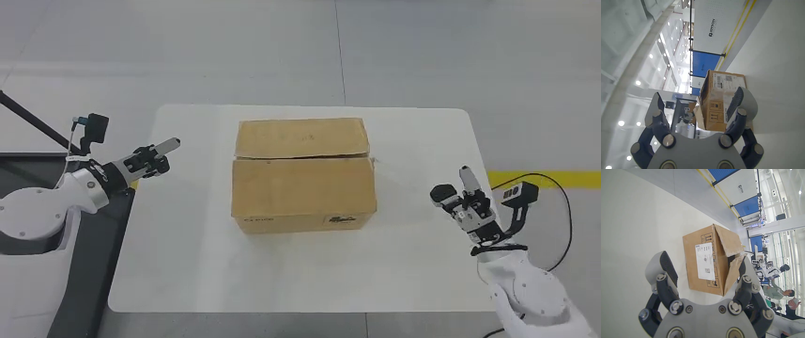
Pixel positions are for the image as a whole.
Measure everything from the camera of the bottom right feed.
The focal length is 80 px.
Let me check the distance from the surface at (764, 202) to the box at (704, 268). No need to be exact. 573 cm
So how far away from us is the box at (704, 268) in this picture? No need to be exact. 30 cm
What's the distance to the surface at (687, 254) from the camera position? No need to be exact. 35 cm
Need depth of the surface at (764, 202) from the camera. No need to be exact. 399 cm
